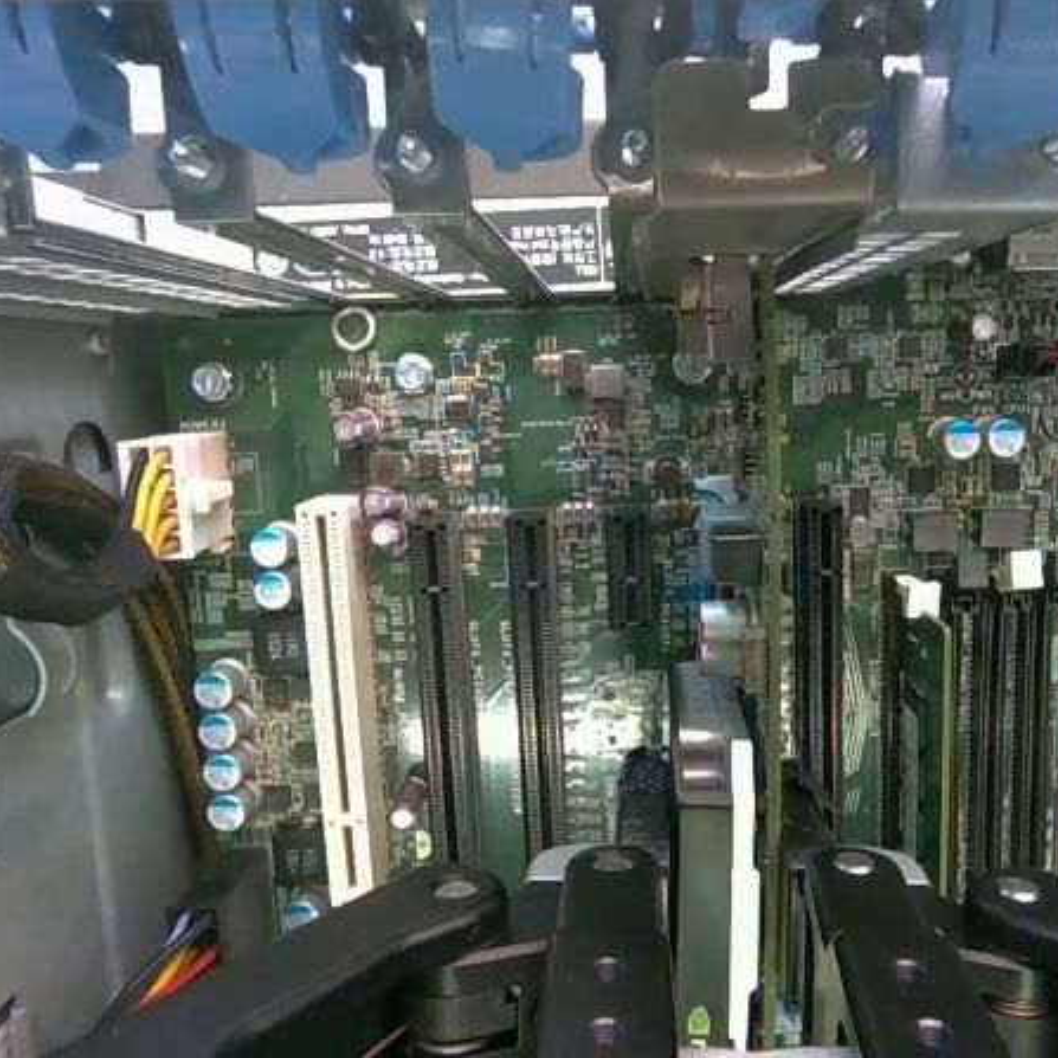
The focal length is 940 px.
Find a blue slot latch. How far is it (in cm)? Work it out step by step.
Pixel: (271, 79)
Opposite edges: (195, 98), (343, 57)
Span in pixels = √((343 − 195)² + (98 − 57)²) = 154 px
True span ≈ 1.2 cm
Distance from the camera = focal length × true span / span in pixels = 940 × 1.2 / 154 = 7.3 cm
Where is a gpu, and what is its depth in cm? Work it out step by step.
Pixel: (713, 855)
Opposite edges: (673, 854), (753, 854)
Span in pixels = 753 − 673 = 80 px
True span ≈ 1.1 cm
Distance from the camera = focal length × true span / span in pixels = 940 × 1.1 / 80 = 12.9 cm
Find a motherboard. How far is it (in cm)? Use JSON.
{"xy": [1049, 514], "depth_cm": 20.6}
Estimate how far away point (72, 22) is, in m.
0.07
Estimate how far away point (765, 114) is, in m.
0.09
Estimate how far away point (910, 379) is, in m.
0.20
